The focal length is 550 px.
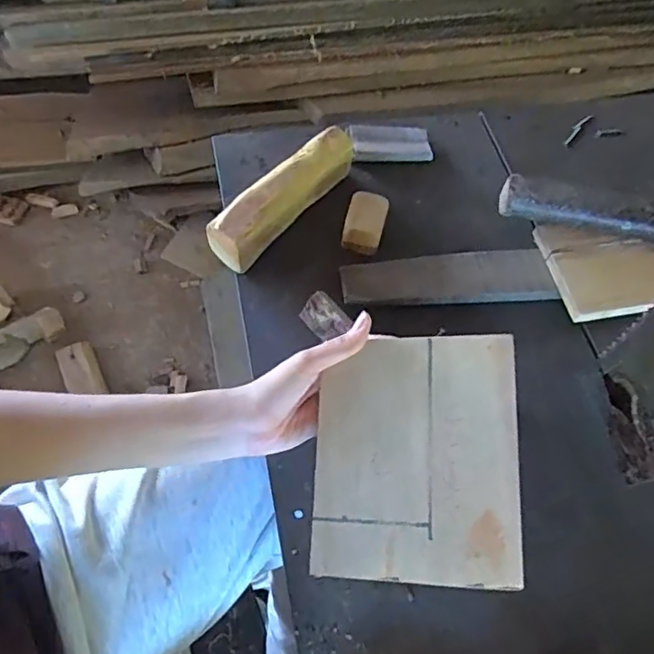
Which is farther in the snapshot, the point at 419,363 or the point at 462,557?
the point at 419,363

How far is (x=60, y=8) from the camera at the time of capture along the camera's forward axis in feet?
4.068

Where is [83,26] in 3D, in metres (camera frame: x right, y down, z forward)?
(-0.551, -0.680, 1.250)

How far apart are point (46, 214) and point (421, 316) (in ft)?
4.125

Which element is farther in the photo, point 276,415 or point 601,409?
point 601,409

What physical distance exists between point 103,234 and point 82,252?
7.0cm

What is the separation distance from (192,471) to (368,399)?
16.1 centimetres

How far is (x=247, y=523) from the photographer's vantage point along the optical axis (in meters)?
0.467

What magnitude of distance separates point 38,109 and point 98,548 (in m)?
1.485

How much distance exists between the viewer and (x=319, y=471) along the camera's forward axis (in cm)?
40.5

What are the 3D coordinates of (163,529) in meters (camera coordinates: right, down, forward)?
(-0.129, 0.159, 0.433)

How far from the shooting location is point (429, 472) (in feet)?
1.297

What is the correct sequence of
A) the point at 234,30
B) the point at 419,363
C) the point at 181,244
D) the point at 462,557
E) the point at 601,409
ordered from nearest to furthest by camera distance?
the point at 462,557 → the point at 419,363 → the point at 601,409 → the point at 234,30 → the point at 181,244

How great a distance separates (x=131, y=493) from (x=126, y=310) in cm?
96.3

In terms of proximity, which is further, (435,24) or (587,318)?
(435,24)

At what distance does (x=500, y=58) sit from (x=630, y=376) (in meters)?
1.197

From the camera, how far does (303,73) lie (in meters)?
1.366

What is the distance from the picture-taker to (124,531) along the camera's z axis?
426mm

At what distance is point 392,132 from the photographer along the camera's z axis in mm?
622

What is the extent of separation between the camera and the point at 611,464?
18.87 inches

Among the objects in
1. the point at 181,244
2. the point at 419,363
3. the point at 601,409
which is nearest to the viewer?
the point at 419,363

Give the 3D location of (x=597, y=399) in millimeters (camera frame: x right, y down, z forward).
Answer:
(248, 67, 505)

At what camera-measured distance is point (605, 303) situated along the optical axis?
524mm
